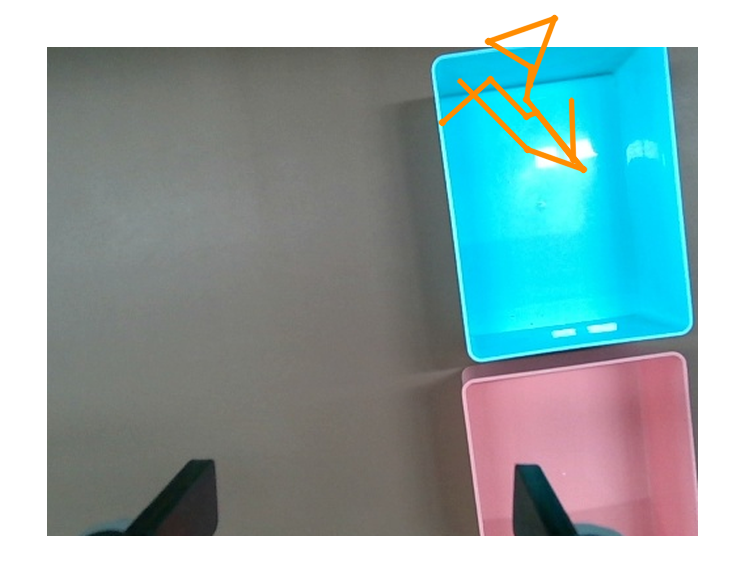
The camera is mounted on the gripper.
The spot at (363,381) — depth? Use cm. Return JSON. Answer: {"result_cm": 64.3}
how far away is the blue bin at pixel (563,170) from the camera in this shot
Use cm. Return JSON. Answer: {"result_cm": 61.2}
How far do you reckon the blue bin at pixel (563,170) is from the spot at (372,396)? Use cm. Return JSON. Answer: {"result_cm": 36.9}
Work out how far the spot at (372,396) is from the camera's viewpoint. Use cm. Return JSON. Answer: {"result_cm": 64.3}
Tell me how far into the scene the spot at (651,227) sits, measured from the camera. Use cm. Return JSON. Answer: {"result_cm": 56.5}
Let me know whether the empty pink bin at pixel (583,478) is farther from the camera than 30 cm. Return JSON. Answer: {"result": true}
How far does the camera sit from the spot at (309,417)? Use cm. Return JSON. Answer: {"result_cm": 65.1}
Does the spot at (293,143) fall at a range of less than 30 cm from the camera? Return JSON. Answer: {"result": false}
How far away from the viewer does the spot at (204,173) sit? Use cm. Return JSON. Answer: {"result_cm": 64.2}
